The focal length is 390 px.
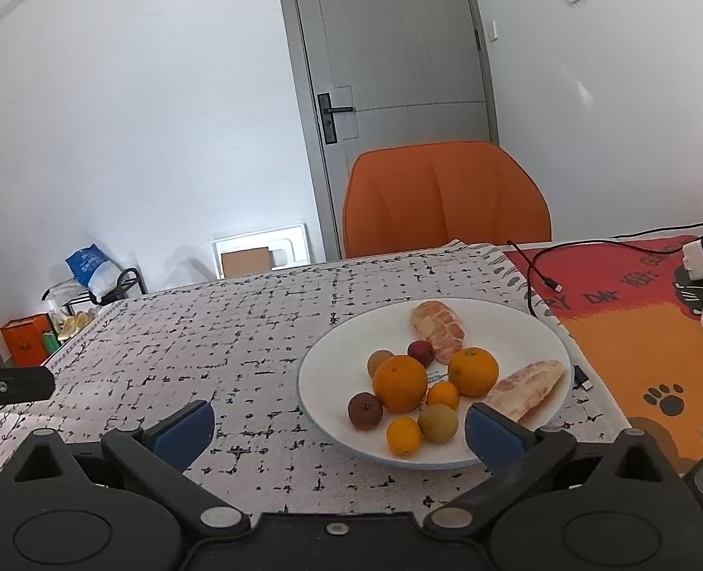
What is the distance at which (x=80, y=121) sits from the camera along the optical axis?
1586 millimetres

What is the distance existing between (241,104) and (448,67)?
956 millimetres

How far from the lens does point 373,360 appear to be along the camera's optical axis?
320mm

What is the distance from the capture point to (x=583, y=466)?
0.235 ft

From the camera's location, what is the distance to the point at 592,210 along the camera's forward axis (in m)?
1.020

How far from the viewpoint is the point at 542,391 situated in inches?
9.16

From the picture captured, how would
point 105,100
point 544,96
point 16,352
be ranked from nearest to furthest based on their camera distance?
point 544,96, point 105,100, point 16,352

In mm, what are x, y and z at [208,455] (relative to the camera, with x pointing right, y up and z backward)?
(-110, -130, -269)

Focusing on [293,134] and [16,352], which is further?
[16,352]

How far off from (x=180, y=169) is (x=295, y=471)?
181.8 centimetres

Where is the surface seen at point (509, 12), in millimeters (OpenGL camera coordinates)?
(621, 1073, -1171)

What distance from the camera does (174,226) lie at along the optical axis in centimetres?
182.8

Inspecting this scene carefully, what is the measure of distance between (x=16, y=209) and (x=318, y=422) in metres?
2.564

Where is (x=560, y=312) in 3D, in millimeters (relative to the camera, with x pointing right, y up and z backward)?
(234, -27, -397)

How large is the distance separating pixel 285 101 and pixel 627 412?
1740 millimetres

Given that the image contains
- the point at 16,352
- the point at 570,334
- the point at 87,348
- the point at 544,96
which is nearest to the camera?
the point at 570,334

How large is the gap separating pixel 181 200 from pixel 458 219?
1.435 metres

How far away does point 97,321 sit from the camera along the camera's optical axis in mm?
563

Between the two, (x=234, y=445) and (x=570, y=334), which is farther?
(x=570, y=334)

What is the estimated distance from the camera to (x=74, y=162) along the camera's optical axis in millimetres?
1665

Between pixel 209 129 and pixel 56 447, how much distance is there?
6.144ft

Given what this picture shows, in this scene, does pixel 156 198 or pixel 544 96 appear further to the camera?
pixel 156 198

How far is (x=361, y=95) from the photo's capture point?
63.47 inches
